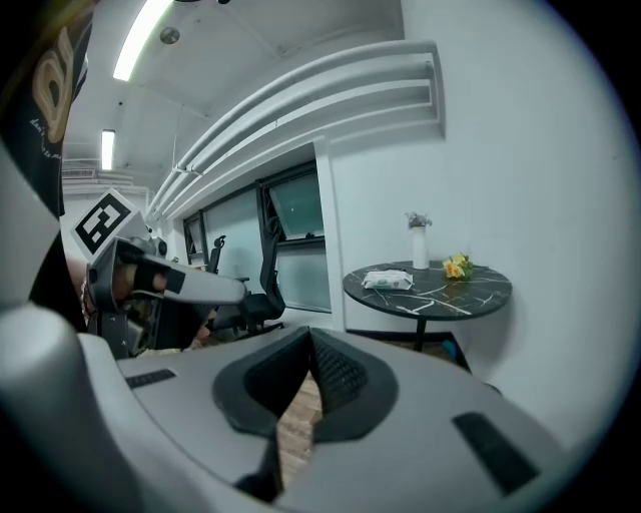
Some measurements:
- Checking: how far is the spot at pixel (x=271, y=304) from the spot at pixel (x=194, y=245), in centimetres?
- 294.2 centimetres.
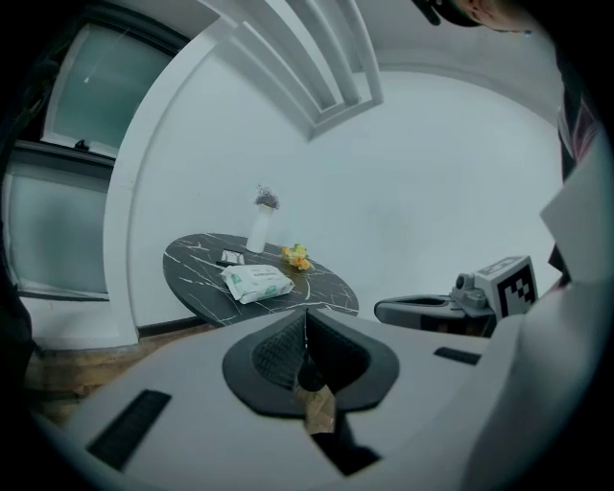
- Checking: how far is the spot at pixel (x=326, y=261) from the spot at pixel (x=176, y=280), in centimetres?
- 79.3 centimetres.
